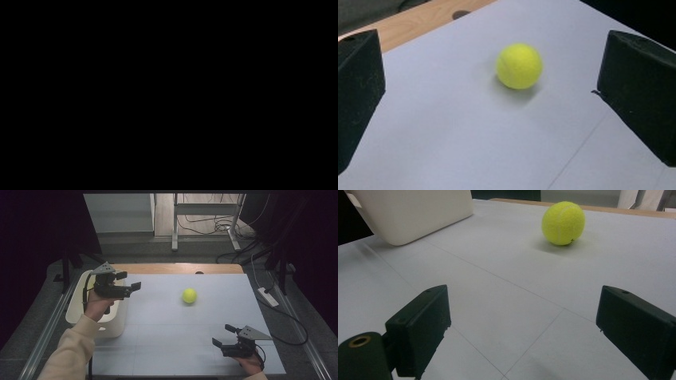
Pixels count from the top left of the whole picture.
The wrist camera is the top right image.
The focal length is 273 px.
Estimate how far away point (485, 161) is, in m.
0.322
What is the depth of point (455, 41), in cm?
47.0
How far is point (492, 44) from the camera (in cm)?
47.9
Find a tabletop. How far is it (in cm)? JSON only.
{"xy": [472, 156], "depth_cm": 32.4}
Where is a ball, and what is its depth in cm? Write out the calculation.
Pixel: (518, 65)
Edges: (496, 66), (542, 66)
Size in pixels = 542 − 496 = 46 px
Real size ≈ 6.5 cm
Depth = focal length × real size ÷ size in pixels = 273 × 6.5 ÷ 46 = 38.6 cm
